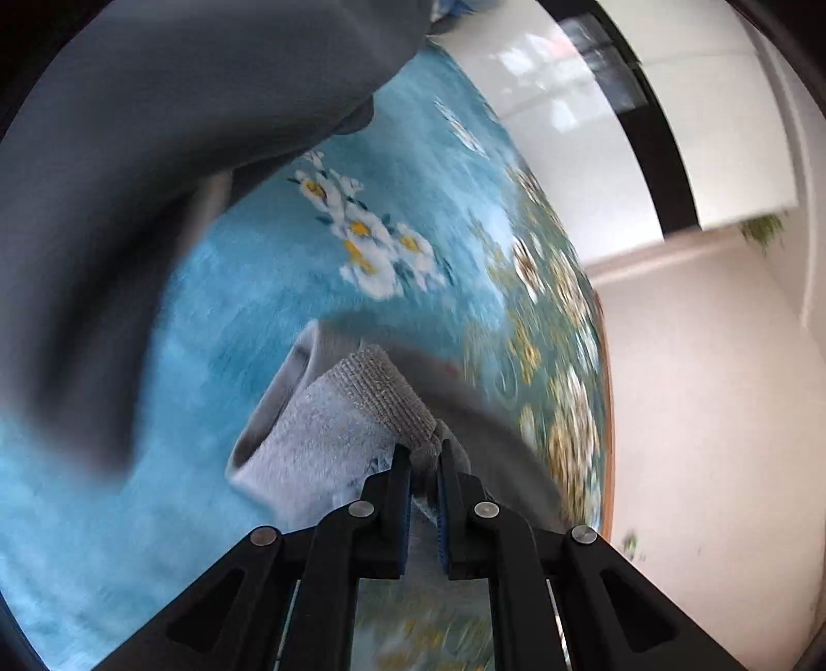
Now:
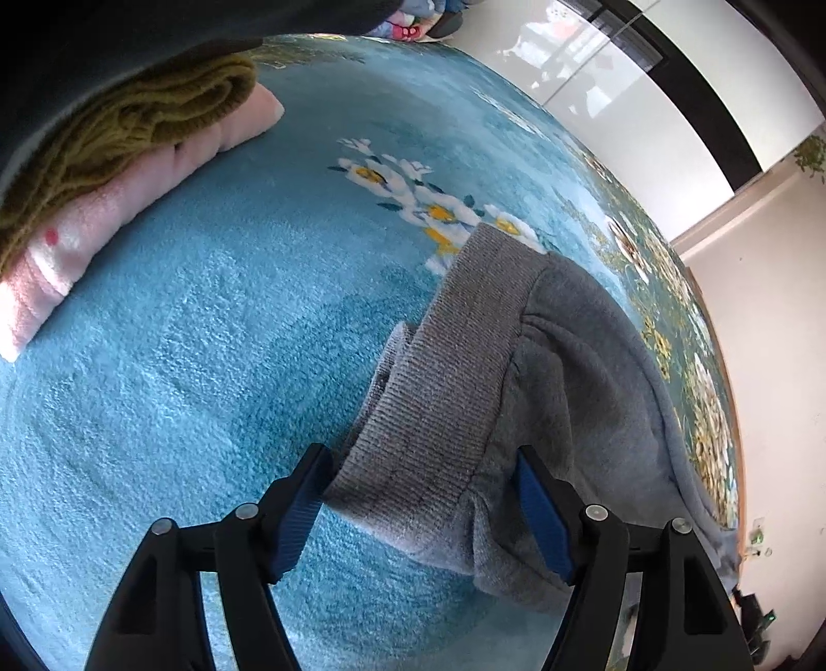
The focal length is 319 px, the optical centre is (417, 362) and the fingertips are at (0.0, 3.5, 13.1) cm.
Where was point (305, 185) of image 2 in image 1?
[269, 194]
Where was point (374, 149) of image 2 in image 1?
[324, 163]
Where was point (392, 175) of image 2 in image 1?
[332, 191]
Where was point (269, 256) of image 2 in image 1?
[239, 251]
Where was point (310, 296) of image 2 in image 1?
[262, 284]
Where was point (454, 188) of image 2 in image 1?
[377, 206]
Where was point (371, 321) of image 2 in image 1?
[298, 308]
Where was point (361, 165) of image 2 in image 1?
[311, 179]
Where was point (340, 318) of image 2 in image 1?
[280, 303]
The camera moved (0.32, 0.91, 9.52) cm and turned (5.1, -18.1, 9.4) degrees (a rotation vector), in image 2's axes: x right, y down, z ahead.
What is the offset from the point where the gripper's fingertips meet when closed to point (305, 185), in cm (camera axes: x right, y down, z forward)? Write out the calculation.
Same point in image 1: (269, 194)
Lens distortion: noticeable, but triangulation still works here
Corrected for the turn = (269, 194) rotated by (-5.1, 18.1, -9.4) degrees = (362, 258)
Parallax in y = 258 - 185 = 73 px
Pixels from centre = 258 - 362 = -104 px
Depth = (focal length × move down - pixels from centre × move ahead) / parallax = (319 × 0.91 - (-104) × 9.52) / 73 = (290.29 - (-990.08)) / 73 = 1280.37 / 73 = 17.5 cm
Right of the camera ≈ -7.3 cm
Down from the camera ≈ -11.5 cm
From the fingertips = (right, down, depth) - fingertips = (-7.3, -11.5, 17.5) - (0.0, 3.5, 13.1) = (-7.3, -15.0, 4.4) cm
Would closing now pinch that exact spot? no
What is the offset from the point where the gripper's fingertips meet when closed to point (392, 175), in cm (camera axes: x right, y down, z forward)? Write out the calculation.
Same point in image 1: (332, 191)
Lens distortion: noticeable, but triangulation still works here
Corrected for the turn = (332, 191) rotated by (-5.1, 18.1, -9.4) degrees = (413, 239)
Parallax in y = 239 - 175 = 64 px
Pixels from centre = 239 - 362 = -123 px
Depth = (focal length × move down - pixels from centre × move ahead) / parallax = (319 × 0.91 - (-123) × 9.52) / 64 = (290.29 - (-1170.96)) / 64 = 1461.25 / 64 = 22.8 cm
Right of the camera ≈ -2.1 cm
Down from the camera ≈ -15.3 cm
From the fingertips = (right, down, depth) - fingertips = (-2.1, -15.3, 22.8) - (0.0, 3.5, 13.1) = (-2.1, -18.8, 9.7) cm
Would closing now pinch that exact spot? no
